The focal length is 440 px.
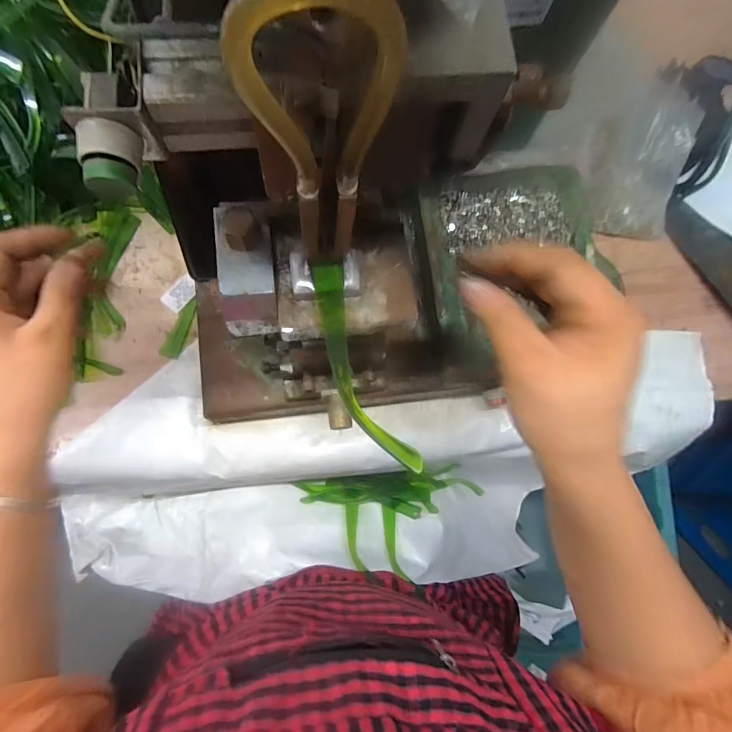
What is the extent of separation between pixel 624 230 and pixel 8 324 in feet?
1.79

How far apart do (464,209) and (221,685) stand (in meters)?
0.40

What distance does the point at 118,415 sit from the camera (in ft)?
1.24

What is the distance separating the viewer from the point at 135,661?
414mm

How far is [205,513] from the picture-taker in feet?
1.55

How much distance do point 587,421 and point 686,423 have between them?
0.32 metres

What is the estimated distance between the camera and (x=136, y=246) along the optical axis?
0.43 meters

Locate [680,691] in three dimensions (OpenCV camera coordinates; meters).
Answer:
(0.176, 0.182, 0.249)

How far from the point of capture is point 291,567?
41.6cm

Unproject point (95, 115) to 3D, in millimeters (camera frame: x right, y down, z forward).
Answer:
(-97, -89, 157)

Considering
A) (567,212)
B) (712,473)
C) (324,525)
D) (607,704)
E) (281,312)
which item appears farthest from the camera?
(712,473)

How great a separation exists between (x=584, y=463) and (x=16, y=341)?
0.31 m

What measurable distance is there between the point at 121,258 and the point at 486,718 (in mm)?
467

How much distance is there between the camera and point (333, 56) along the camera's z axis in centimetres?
14.0

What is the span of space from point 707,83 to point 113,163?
61.7 centimetres

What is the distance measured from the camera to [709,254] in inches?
19.68

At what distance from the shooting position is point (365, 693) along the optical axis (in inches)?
9.08

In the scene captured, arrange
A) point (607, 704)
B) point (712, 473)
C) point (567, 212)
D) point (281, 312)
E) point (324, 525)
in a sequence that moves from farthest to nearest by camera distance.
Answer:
1. point (712, 473)
2. point (324, 525)
3. point (567, 212)
4. point (607, 704)
5. point (281, 312)

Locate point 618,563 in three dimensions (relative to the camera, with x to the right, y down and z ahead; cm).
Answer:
(14.2, 11.2, 25.2)

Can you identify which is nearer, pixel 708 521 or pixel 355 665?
pixel 355 665

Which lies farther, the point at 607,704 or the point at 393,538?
the point at 393,538

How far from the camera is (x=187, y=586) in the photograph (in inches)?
17.41

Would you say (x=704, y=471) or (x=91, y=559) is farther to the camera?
(x=704, y=471)
